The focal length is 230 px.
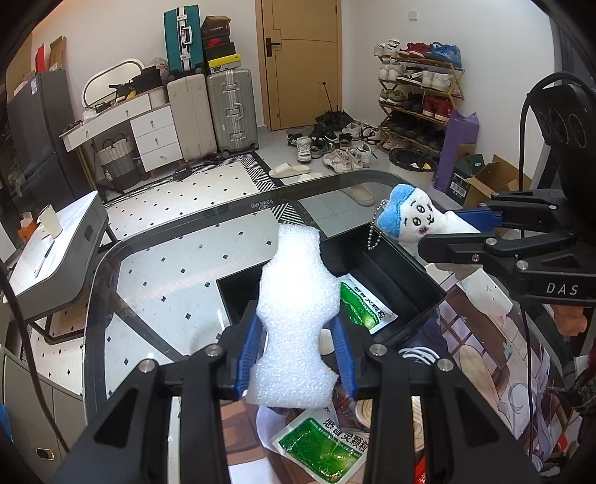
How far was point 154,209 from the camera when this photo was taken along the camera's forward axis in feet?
4.023

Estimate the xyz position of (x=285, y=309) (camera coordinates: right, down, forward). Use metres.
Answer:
(-0.005, 0.027, 0.096)

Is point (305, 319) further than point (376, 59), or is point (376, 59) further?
point (376, 59)

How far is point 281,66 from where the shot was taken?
171.7cm

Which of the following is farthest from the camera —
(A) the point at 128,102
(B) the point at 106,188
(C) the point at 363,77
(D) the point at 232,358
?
(C) the point at 363,77

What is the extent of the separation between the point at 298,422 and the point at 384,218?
17.6 centimetres

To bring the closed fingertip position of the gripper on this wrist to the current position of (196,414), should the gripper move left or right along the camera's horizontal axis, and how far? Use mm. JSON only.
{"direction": "left", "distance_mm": 28}

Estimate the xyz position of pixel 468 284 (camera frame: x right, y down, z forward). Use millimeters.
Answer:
(245, 52, 255)

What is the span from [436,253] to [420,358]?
11.3cm

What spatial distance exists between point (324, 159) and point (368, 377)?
60.96 inches

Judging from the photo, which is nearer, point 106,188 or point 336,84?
point 106,188

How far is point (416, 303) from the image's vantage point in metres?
0.206

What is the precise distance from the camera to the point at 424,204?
0.125 meters

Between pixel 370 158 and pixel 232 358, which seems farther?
pixel 370 158

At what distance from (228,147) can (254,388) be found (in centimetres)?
187.6

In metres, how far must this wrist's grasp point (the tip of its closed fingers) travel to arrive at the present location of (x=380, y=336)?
0.135

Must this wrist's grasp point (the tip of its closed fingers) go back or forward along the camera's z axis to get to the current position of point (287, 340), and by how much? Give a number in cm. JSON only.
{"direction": "back", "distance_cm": 4.1}

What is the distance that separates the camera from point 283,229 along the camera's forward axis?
119mm

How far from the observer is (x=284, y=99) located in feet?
6.469

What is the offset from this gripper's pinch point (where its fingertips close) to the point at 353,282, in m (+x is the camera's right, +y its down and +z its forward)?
(0.068, 0.007, 0.137)

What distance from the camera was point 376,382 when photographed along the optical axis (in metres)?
0.065

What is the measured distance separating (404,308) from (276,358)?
0.618 ft

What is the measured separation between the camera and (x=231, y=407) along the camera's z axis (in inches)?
6.67

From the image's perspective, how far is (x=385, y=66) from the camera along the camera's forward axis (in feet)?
3.954

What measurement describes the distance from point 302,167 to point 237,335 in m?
1.446

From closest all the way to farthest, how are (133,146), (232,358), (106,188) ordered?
(232,358) < (133,146) < (106,188)

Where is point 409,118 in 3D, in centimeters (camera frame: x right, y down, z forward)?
(89.0, -101.6, 143.2)
